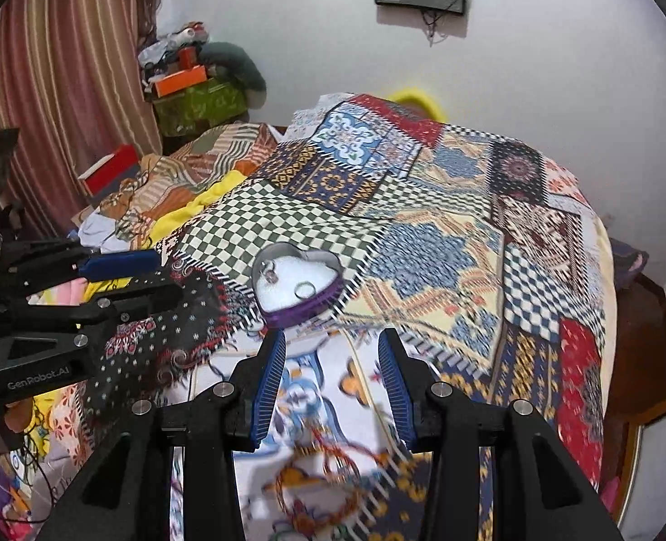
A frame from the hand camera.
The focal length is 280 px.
Camera distance of the point at (326, 417)?
Approx. 19.0 cm.
What depth would a depth sensor at the camera report for the point at (239, 336)?
Approx. 27.1 cm.
Tell me how far into the scene the point at (466, 69) sits, measured from the camera.
Approx. 90.2 cm.
how far away is the point at (340, 492) from the camera in this shot
Approx. 14.5 cm.
